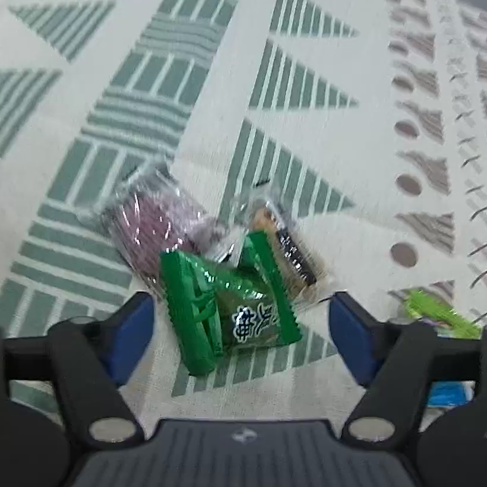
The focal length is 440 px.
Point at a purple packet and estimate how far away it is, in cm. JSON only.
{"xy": [155, 224], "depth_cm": 17.4}
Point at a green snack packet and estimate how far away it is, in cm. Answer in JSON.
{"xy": [230, 304], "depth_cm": 15.9}
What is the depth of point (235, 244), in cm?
19.4
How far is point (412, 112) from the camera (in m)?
0.286
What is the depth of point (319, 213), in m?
0.224
